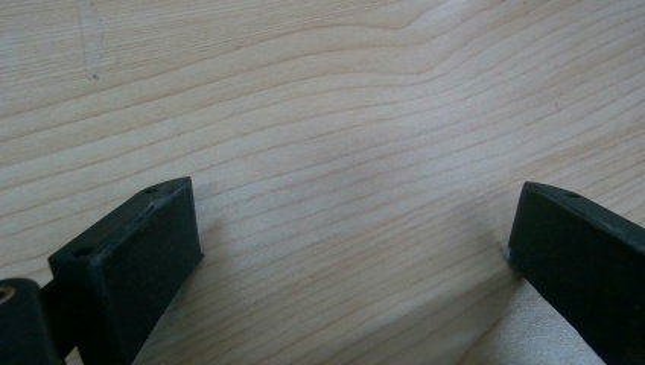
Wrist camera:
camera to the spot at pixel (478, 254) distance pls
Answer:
~10.0 cm
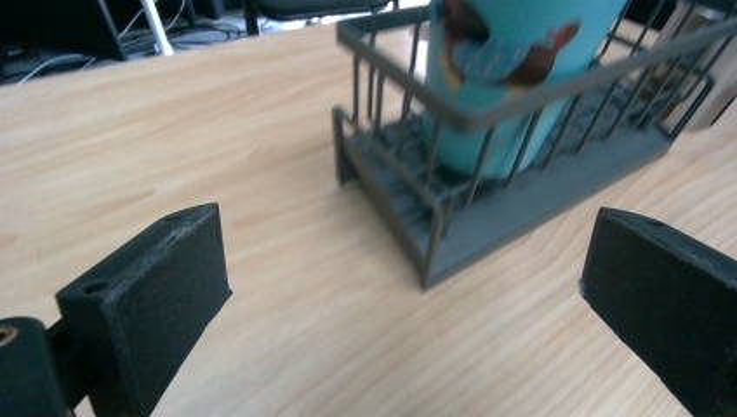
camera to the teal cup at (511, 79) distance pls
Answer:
~14.3 cm
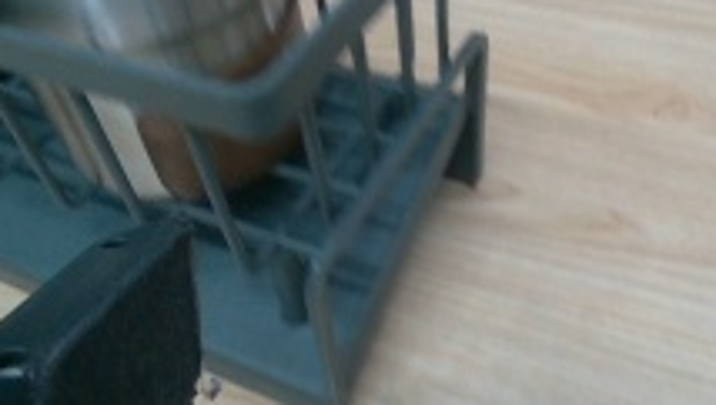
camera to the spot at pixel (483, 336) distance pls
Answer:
~19.6 cm
